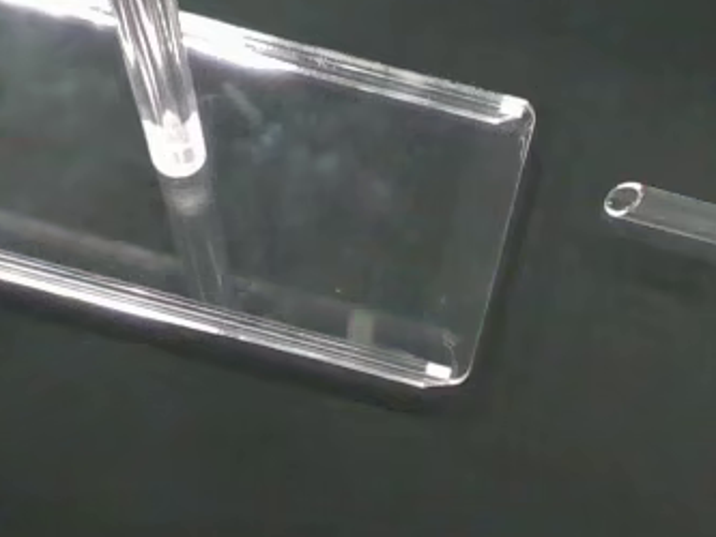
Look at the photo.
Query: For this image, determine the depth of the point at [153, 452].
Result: 364mm.
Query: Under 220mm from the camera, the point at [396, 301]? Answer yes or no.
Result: No.
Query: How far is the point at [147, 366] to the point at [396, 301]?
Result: 73mm.
